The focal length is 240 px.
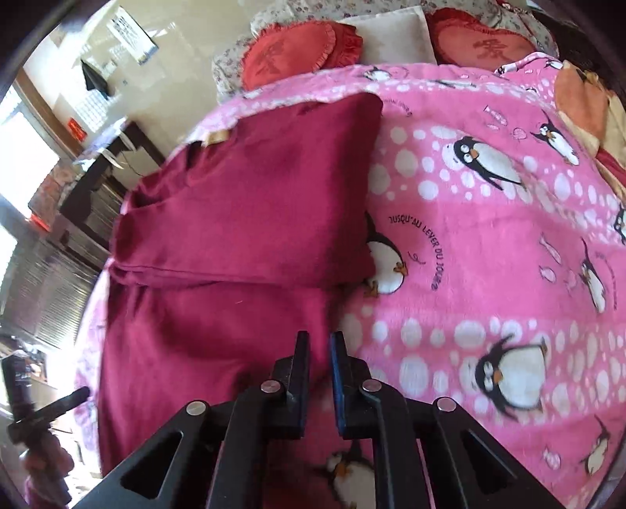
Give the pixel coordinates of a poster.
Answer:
(129, 33)

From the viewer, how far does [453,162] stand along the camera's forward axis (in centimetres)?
13.0

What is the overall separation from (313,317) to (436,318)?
0.245ft

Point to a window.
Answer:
(23, 153)

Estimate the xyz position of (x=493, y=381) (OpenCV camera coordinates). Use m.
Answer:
(0.100, 0.058, 0.098)

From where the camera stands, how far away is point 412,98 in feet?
0.55

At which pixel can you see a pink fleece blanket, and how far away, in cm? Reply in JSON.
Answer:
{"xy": [488, 250], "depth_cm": 11.8}

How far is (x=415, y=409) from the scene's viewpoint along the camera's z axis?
6.6cm

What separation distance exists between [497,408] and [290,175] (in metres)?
0.21

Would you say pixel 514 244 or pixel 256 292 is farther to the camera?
pixel 256 292

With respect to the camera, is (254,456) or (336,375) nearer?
(254,456)

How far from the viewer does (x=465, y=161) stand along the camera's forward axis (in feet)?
0.41

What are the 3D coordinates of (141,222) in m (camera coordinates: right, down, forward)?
(-0.245, -0.079, 0.271)

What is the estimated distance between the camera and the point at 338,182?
0.14 m

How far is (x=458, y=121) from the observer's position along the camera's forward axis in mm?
144

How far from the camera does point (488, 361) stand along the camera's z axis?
10.4 cm

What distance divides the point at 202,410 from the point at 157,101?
5.829 ft

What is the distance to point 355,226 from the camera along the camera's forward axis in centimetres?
14.1

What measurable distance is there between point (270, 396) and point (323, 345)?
67mm

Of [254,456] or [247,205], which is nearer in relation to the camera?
[254,456]

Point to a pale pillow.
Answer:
(391, 37)
